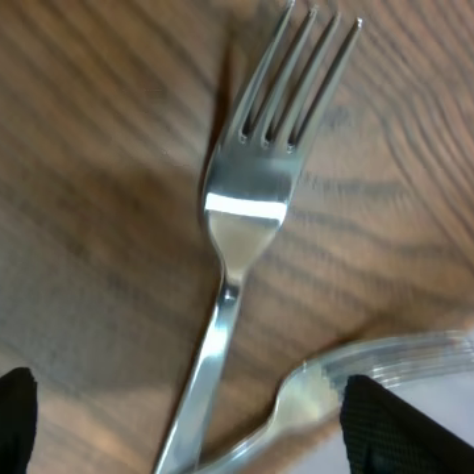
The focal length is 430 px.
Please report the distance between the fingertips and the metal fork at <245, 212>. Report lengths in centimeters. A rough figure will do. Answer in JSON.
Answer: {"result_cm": 5}
